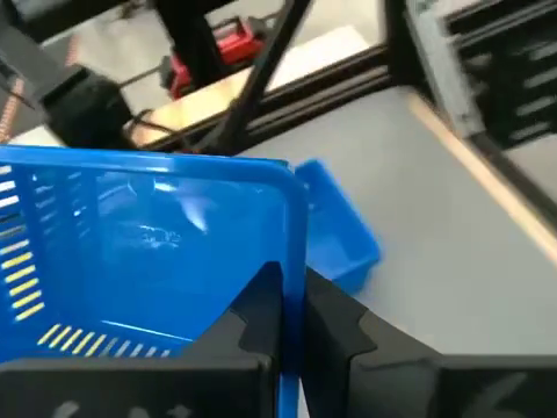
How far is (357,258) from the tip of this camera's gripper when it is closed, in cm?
19.8

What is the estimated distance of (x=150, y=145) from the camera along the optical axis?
463 mm

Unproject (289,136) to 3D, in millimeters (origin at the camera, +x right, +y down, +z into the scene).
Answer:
(12, -83, 437)

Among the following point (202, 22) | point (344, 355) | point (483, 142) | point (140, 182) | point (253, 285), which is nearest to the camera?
point (344, 355)

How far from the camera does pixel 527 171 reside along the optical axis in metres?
0.334

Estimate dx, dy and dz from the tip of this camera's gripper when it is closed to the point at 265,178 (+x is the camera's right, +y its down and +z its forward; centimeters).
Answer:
(-0.5, -2.6, -3.5)

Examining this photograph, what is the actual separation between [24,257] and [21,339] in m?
0.038

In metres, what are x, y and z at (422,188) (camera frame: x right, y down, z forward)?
(0.131, -0.018, 0.352)

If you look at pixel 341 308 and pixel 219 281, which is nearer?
pixel 341 308

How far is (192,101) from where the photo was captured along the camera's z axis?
52.6 centimetres

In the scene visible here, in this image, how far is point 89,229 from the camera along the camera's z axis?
159mm

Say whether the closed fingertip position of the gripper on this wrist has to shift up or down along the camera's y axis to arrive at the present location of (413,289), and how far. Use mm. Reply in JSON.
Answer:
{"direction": "down", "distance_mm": 43}

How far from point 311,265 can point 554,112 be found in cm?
44.3

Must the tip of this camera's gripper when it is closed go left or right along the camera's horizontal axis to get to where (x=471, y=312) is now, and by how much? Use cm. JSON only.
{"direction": "right", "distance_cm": 13.6}

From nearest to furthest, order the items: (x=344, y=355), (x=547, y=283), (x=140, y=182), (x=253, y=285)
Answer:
(x=344, y=355), (x=253, y=285), (x=140, y=182), (x=547, y=283)

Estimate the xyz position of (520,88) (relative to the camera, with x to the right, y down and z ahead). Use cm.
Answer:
(30.2, -15.0, 49.2)

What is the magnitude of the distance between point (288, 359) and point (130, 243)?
0.326 feet

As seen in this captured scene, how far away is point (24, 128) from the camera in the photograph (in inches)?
100.72

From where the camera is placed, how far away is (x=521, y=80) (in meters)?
0.483

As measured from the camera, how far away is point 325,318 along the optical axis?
7.2 centimetres

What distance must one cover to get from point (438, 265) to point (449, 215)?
4.9 centimetres

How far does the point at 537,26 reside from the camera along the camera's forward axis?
43.9 cm

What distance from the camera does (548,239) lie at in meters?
0.295

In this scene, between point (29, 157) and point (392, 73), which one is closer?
point (29, 157)

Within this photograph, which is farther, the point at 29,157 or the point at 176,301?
the point at 176,301

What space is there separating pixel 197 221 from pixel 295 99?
34.6cm
